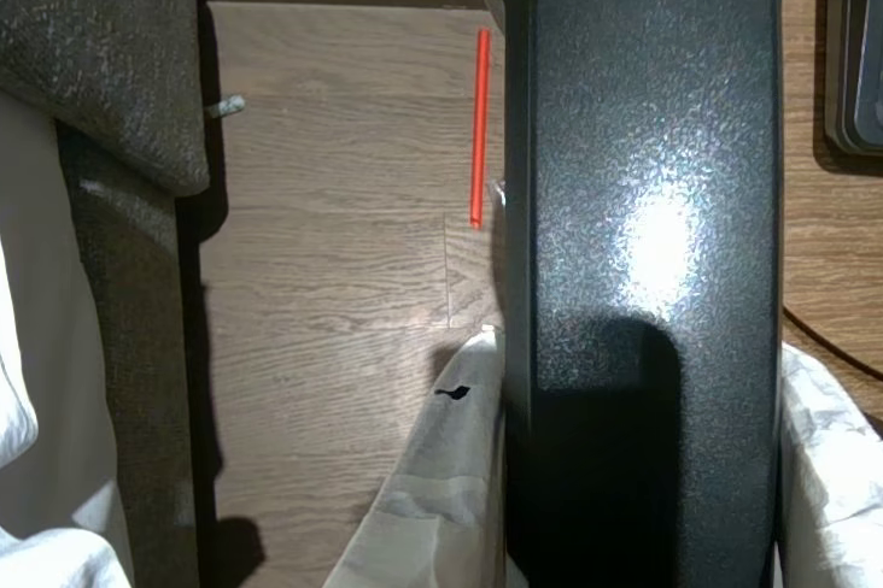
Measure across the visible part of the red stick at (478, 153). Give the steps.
Real size ~ 24.0 cm
Opposite edges: (475, 228), (484, 29)
Size in pixels = sqrt((484 - 475)**2 + (228 - 29)**2) = 199 px
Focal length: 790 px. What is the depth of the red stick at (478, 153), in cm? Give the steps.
Distance = focal length * real size / size in pixels = 790 * 24.0 / 199 = 95.3 cm
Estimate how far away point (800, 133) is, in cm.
35.0
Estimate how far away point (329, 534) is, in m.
0.876
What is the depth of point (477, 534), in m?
0.094
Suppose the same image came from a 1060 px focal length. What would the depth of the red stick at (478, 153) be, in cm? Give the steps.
Distance = focal length * real size / size in pixels = 1060 * 24.0 / 199 = 127.8 cm
